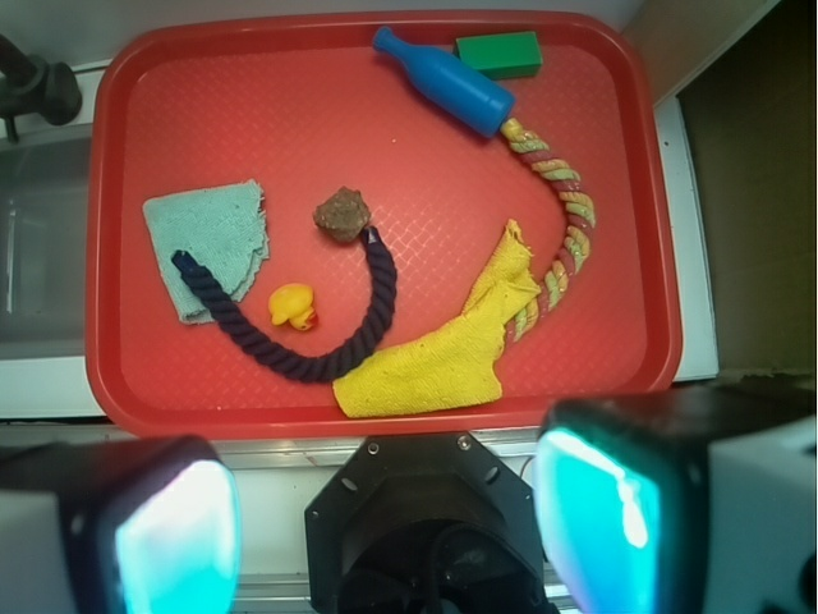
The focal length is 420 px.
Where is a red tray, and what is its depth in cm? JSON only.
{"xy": [129, 385], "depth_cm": 29.2}
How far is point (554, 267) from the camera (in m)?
0.300
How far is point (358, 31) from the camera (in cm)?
30.4
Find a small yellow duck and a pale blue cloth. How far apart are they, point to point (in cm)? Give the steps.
Small yellow duck: at (292, 308), depth ≈ 28.7 cm
Pale blue cloth: at (211, 230), depth ≈ 29.5 cm
Difference in the image plane ≈ 8.1 cm
Depth difference = 29.5 − 28.7 = 0.8 cm
Straight-line distance = √(difference in the image plane² + depth difference²) = √(8.1² + 0.8²) = 8.1 cm
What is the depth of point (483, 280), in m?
0.294
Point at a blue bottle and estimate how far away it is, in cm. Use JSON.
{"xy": [441, 79], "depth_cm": 29.3}
